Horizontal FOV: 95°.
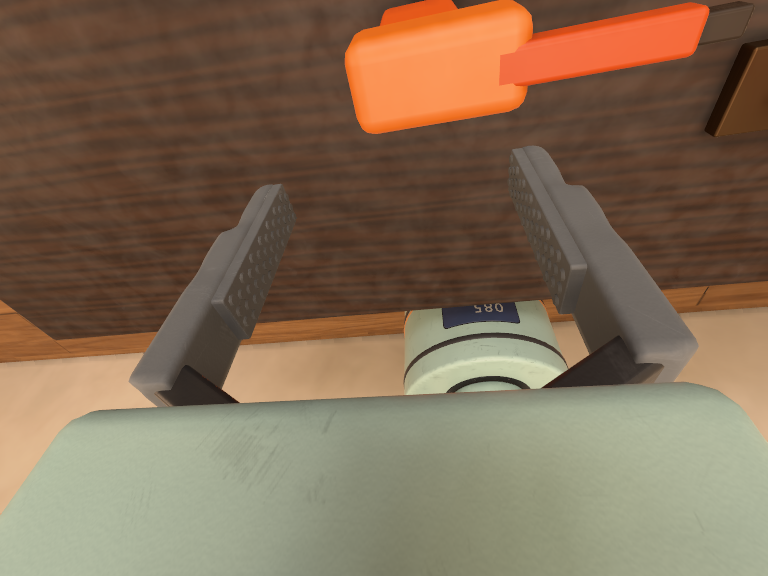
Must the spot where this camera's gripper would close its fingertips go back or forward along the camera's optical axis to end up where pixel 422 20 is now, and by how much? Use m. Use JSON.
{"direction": "forward", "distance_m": 0.140}

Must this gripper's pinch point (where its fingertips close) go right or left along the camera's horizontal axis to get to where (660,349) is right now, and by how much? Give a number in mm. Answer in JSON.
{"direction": "right", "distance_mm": 41}

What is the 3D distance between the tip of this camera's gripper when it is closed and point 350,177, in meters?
0.381

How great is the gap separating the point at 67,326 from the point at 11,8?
61.6cm

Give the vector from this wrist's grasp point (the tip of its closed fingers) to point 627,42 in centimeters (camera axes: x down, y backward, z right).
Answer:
(-13.3, -11.6, 16.5)

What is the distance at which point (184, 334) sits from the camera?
0.262ft

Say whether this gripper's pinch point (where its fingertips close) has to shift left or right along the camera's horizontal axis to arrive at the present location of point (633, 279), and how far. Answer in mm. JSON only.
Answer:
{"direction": "right", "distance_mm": 45}

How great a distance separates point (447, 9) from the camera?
11.19 inches

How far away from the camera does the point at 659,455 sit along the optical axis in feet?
0.112

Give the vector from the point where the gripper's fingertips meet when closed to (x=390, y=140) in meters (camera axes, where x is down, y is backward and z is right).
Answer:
(-0.150, -0.321, 0.004)

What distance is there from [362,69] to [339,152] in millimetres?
205

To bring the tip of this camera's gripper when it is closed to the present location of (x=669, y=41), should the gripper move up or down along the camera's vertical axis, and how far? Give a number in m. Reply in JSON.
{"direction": "up", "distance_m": 0.133}

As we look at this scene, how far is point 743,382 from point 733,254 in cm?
141.3

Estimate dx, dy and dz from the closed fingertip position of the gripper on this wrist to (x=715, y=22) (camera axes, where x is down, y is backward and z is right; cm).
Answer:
(-14.3, -11.0, 22.1)

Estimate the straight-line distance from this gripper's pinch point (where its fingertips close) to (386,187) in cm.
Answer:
38.2

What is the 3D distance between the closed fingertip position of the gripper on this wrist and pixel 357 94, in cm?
19.1

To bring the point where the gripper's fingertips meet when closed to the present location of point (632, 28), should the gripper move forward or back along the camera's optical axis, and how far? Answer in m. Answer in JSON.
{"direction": "forward", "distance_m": 0.111}

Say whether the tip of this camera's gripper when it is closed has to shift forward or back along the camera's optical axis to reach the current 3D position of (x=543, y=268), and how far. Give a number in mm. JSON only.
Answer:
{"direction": "back", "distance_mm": 35}

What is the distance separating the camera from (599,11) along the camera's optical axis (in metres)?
0.351

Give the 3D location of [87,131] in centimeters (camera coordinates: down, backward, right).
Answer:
(-20.3, -46.0, -38.5)
